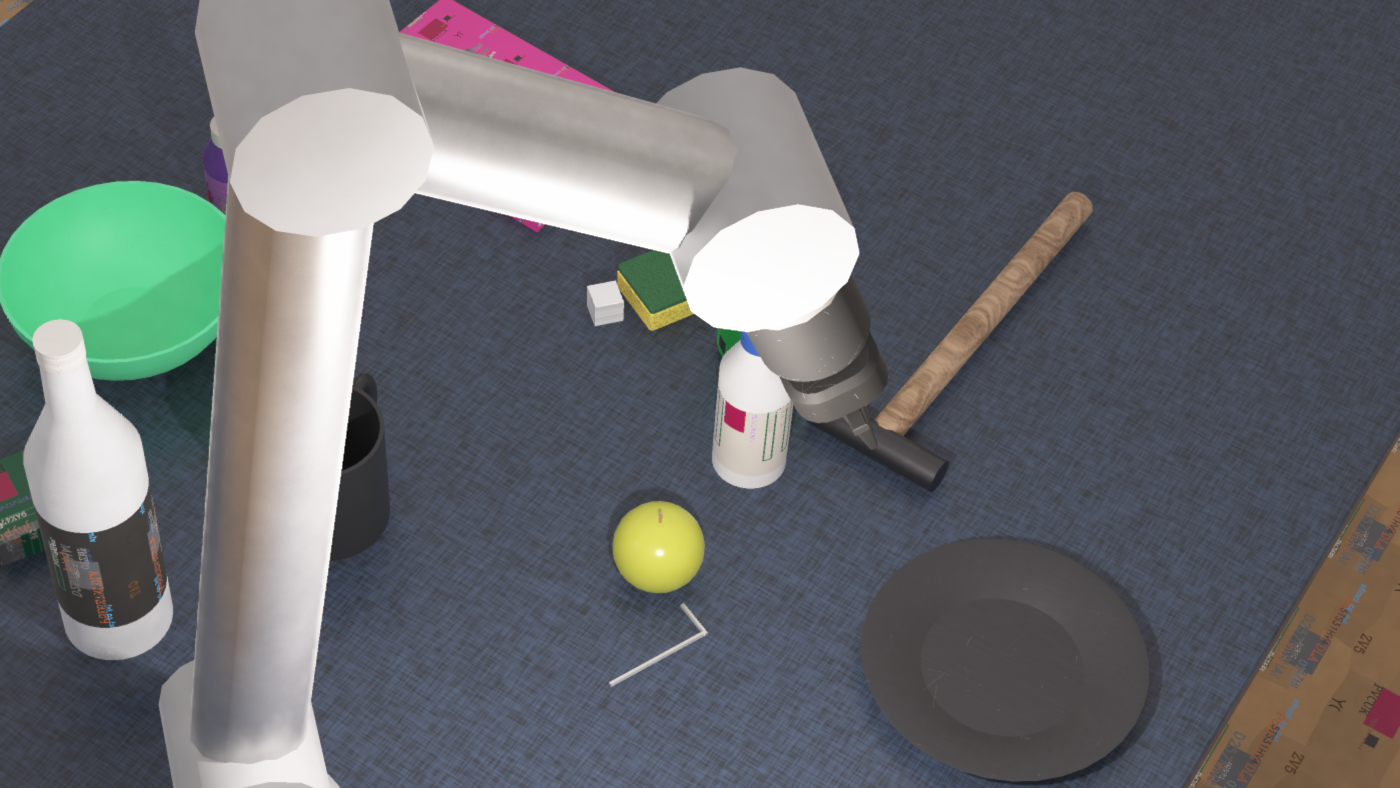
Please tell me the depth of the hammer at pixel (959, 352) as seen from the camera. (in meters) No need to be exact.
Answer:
about 2.0 metres
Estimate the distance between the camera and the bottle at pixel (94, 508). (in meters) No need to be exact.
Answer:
about 1.7 metres
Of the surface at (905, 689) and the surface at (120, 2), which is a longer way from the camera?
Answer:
the surface at (120, 2)
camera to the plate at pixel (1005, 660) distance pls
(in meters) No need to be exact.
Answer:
about 1.8 metres
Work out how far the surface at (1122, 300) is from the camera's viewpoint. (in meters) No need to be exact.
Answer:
about 2.0 metres
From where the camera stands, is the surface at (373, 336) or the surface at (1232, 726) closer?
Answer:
the surface at (373, 336)
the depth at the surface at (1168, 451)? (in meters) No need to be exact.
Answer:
about 1.9 metres
